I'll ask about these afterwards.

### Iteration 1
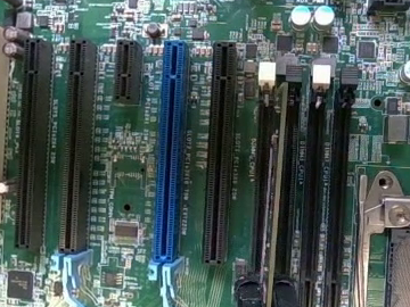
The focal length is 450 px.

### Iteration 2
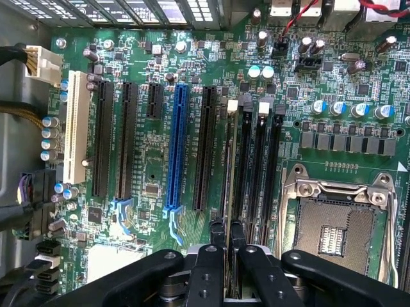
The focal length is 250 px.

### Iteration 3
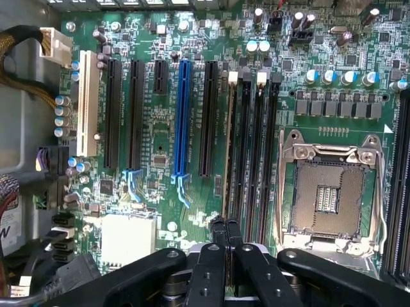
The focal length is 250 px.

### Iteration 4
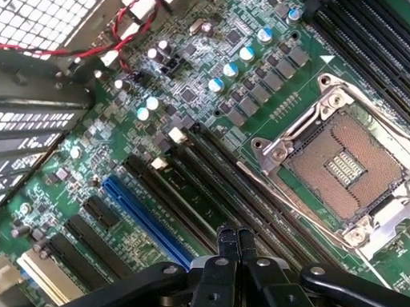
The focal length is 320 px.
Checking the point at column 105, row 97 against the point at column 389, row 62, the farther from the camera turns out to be the point at column 105, row 97.
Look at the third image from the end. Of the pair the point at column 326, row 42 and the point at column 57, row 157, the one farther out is the point at column 57, row 157.
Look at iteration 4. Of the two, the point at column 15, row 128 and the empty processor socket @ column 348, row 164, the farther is the empty processor socket @ column 348, row 164.
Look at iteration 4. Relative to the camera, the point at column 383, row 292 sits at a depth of 4 inches.
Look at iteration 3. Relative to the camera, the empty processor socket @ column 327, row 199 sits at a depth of 8 inches.
